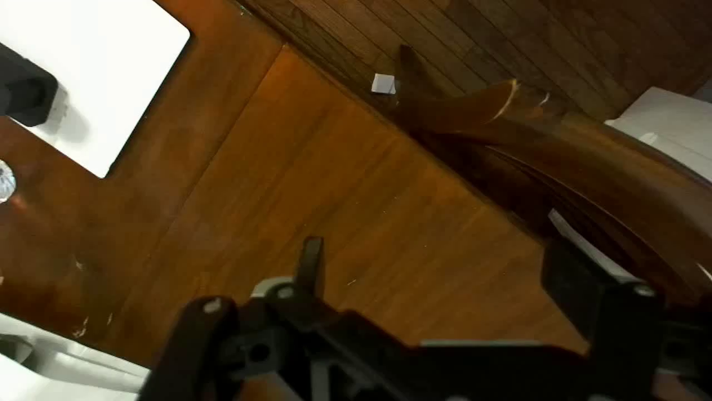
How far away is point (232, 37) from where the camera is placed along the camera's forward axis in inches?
15.14

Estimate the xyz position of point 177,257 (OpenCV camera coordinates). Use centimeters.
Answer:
(-22.3, 6.8, 50.2)

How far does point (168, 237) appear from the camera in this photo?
0.489 meters

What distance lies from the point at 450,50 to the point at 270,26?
2.594 feet

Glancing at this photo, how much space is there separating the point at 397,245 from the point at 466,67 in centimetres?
77.5

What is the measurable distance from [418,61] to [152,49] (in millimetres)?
802

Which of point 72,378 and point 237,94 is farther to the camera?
point 72,378

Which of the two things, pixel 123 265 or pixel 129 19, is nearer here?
pixel 129 19

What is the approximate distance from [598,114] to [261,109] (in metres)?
1.085

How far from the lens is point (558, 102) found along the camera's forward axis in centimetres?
22.3

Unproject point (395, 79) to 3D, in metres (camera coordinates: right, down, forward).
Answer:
(0.093, -0.310, 1.026)

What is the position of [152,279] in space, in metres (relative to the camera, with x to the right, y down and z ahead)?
(-0.261, 0.098, 0.519)

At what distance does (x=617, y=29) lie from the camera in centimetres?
105.3

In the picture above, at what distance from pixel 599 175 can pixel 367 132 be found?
212mm

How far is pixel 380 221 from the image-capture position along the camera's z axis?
0.466 meters

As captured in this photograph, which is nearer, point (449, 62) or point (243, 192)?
point (243, 192)

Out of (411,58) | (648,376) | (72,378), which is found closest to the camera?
(648,376)

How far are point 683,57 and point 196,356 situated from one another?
4.591ft

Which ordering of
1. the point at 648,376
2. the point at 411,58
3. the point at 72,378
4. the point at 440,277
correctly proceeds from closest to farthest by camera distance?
the point at 648,376 → the point at 440,277 → the point at 72,378 → the point at 411,58

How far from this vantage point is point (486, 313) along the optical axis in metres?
0.521

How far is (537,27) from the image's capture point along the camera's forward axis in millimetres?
1048

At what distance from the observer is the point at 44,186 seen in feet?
1.527

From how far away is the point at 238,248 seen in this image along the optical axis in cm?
49.1
